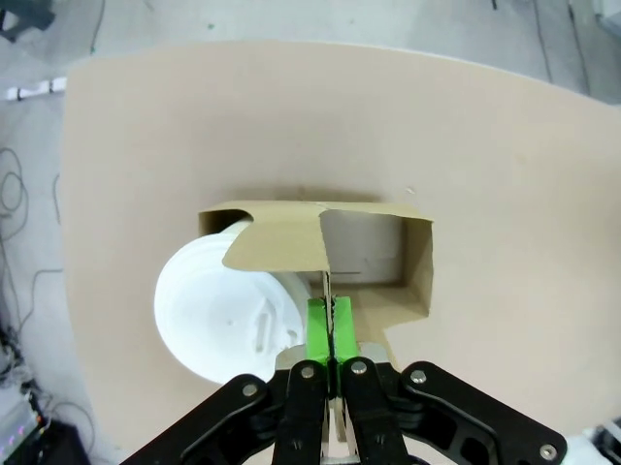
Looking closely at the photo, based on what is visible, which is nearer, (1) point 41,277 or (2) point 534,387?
(2) point 534,387

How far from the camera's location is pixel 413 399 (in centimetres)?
9.7

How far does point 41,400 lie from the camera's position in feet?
4.48

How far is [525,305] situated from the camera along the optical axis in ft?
1.37

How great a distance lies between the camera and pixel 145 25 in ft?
3.72

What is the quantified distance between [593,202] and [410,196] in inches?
11.79

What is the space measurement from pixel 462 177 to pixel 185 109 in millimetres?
336

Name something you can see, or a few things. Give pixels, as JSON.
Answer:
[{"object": "brown cardboard carrier", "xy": [330, 242]}]

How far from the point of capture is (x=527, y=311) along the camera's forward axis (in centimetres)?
42.0

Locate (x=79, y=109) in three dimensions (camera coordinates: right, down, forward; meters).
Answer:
(-0.303, -0.168, 0.371)

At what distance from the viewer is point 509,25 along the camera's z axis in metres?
1.09

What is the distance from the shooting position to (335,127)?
0.38 meters

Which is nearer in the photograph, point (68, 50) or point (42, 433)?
point (68, 50)

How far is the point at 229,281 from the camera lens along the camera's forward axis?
246 millimetres

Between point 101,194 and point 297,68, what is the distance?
0.28 metres

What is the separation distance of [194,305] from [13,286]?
1753 mm

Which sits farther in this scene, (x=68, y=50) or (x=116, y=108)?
(x=68, y=50)

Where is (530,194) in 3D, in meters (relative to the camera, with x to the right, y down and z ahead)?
(0.286, -0.057, 0.394)
